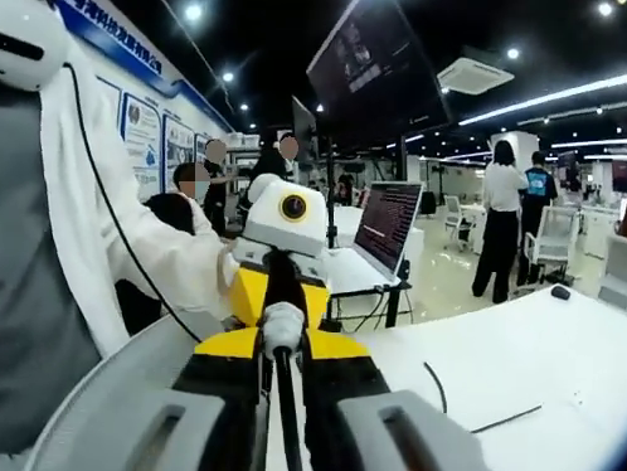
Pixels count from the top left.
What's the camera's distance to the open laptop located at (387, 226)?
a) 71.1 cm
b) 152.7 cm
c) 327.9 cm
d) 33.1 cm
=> a)
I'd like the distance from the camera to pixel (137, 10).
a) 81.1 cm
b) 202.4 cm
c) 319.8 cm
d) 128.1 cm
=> d)
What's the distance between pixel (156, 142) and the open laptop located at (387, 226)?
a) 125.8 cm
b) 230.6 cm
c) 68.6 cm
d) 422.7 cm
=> b)
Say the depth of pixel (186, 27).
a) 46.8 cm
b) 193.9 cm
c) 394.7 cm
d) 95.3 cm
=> b)
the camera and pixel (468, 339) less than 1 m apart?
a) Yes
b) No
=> a)
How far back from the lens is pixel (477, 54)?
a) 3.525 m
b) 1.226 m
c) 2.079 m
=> c)
